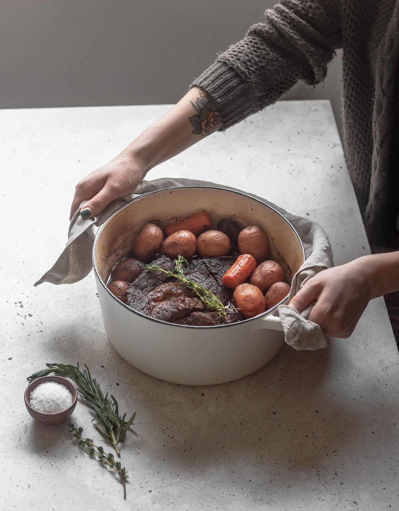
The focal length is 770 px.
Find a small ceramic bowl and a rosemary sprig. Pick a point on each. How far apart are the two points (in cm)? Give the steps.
Small ceramic bowl: pixel (51, 416), depth ≈ 89.3 cm
Rosemary sprig: pixel (94, 401), depth ≈ 93.0 cm
Gap across the image ≈ 4.6 cm
Depth gap = 93.0 - 89.3 = 3.7 cm
Total distance = sqrt(gap across the image^2 + depth gap^2) = sqrt(4.6^2 + 3.7^2) = 5.9 cm
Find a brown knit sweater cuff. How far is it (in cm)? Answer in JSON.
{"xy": [227, 92], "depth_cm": 110.8}
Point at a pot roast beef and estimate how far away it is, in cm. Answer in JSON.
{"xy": [179, 296], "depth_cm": 96.5}
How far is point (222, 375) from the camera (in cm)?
94.4
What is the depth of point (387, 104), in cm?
109.6
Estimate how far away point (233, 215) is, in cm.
108.6
